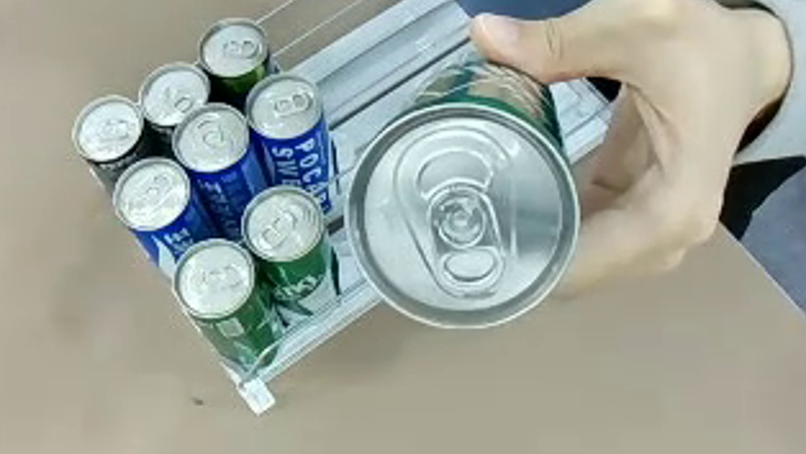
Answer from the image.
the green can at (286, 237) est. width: 4.6 cm
